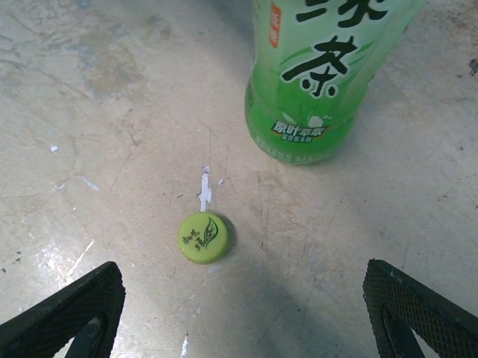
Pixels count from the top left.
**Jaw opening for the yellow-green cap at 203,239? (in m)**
Around 0.029 meters, I'd say.

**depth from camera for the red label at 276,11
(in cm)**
Depth: 10.9 centimeters.

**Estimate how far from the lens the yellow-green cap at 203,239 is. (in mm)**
The yellow-green cap at 203,239 sits about 169 millimeters away.

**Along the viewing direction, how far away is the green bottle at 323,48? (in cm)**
Approximately 11.2 centimeters.

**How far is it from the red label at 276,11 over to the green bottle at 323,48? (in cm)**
They're about 2.2 centimeters apart.

